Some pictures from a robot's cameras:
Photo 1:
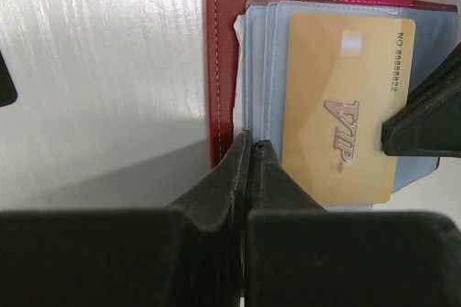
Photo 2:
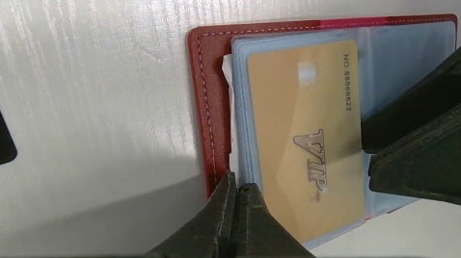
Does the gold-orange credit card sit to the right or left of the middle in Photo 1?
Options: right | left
right
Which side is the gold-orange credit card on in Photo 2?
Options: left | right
right
